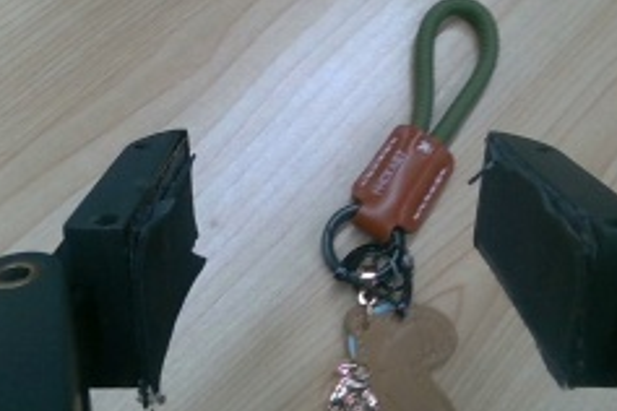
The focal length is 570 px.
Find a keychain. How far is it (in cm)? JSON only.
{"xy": [391, 409], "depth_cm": 17.3}
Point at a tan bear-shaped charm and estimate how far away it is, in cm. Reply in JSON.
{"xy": [399, 347], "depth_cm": 17.8}
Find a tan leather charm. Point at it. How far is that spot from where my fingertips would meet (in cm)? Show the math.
Where the fingertips would meet: at (327, 157), depth ≈ 10.8 cm
Tan leather charm: at (404, 178), depth ≈ 19.1 cm
Forward = object depth − fingertip depth = 19.1 − 10.8 = 8.3 cm
Right of the fingertips ≈ 3.0 cm
Down from the fingertips ≈ 0.3 cm
Straight-line distance = √(forward² + right² + down²) = √(8.3² + 3.0² + 0.3²) = 8.8 cm
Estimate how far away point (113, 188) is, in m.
0.086
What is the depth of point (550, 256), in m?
0.086
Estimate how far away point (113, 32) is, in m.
0.215
